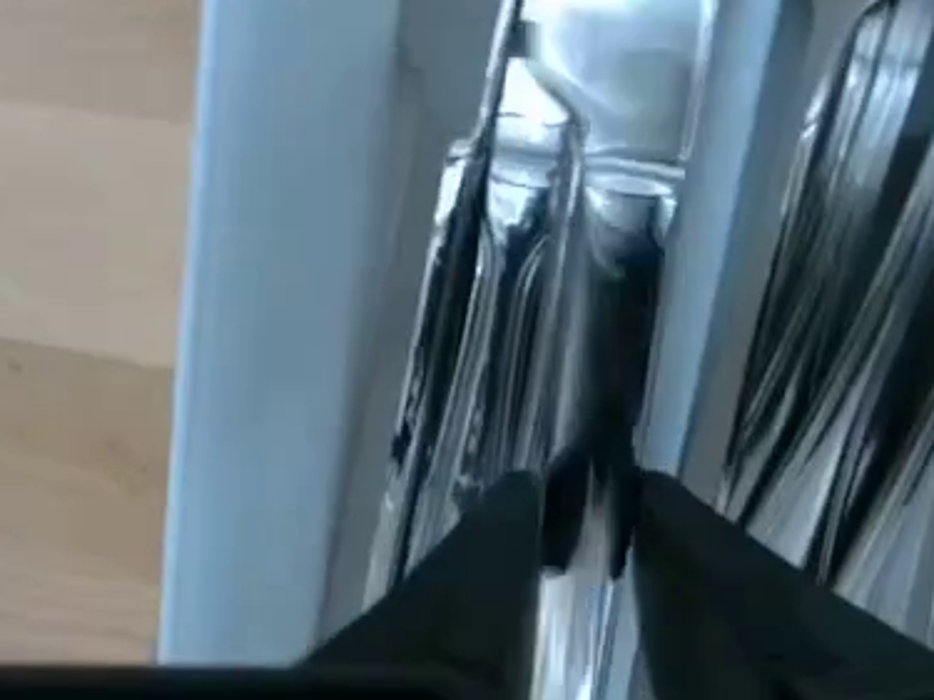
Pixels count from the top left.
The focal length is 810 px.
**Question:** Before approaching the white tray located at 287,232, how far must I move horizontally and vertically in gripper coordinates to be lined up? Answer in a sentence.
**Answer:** Go 4.1 cm to the left and 3.3 cm up.

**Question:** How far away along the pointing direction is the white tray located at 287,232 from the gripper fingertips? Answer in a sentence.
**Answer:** The white tray located at 287,232 is 1.6 cm ahead.

